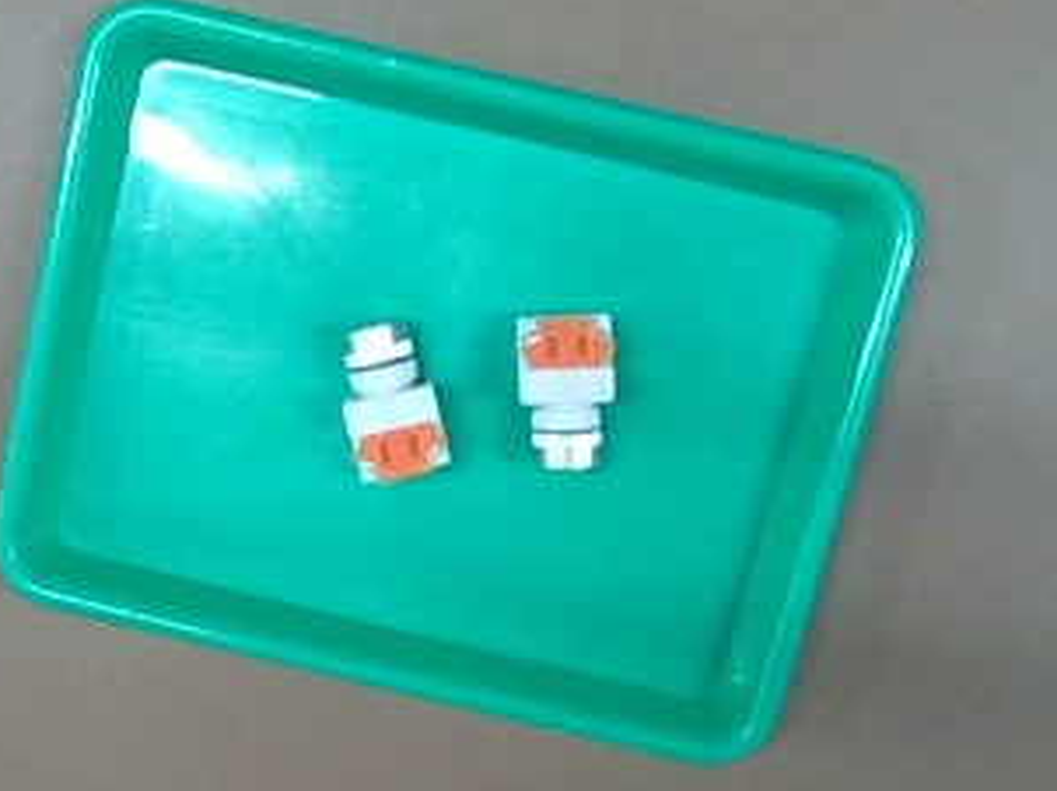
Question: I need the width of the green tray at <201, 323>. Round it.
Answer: Edge to edge, the green tray at <201, 323> spans 34 cm.

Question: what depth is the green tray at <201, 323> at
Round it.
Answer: The green tray at <201, 323> lies at roughly 58 cm from the camera.

